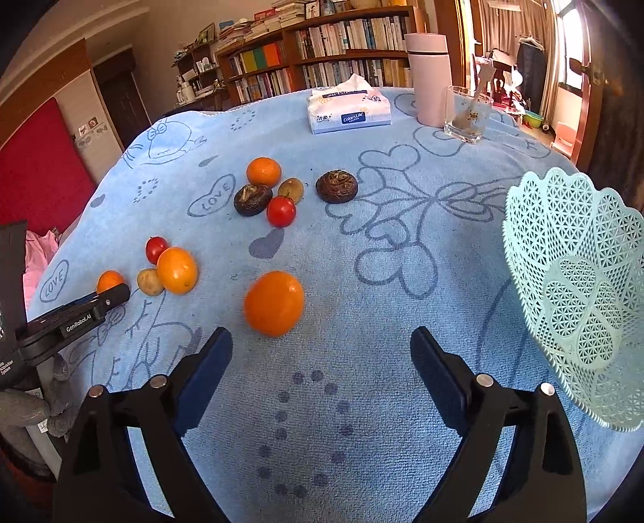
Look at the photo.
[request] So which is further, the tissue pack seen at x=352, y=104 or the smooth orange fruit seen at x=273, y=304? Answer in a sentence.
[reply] Checking the tissue pack seen at x=352, y=104 against the smooth orange fruit seen at x=273, y=304, the farther from the camera turns out to be the tissue pack.
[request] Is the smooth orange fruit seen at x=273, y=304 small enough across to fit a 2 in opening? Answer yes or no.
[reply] Yes.
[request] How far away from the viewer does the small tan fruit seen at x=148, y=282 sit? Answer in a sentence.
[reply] The small tan fruit seen at x=148, y=282 has a depth from the camera of 7.2 in.
